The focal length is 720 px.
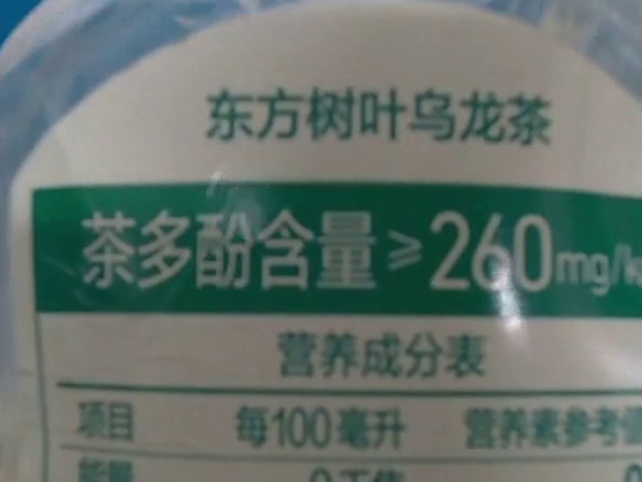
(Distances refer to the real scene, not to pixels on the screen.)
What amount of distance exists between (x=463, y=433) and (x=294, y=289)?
17 millimetres

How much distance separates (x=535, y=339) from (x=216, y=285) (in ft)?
0.08

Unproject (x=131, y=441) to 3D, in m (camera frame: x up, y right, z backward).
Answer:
(-0.016, -0.015, -0.056)

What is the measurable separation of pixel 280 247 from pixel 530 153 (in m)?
0.02

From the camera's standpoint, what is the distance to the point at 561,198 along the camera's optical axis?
0.190 feet

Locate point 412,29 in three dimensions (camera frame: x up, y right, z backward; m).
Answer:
(0.017, 0.007, -0.058)

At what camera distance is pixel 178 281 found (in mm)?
56

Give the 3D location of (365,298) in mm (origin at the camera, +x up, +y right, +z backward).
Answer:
(-4, 3, -55)

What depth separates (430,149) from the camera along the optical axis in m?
0.06

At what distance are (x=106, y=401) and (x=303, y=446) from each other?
17 mm

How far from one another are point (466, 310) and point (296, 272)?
0.044ft

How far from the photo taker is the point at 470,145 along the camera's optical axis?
0.06 metres

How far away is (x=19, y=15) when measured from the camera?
0.847ft

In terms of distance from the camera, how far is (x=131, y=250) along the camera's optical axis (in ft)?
0.19

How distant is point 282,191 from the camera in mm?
56

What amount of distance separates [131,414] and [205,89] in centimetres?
2.7

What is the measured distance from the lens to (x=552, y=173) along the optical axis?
0.06m

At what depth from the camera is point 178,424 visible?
5.5 cm
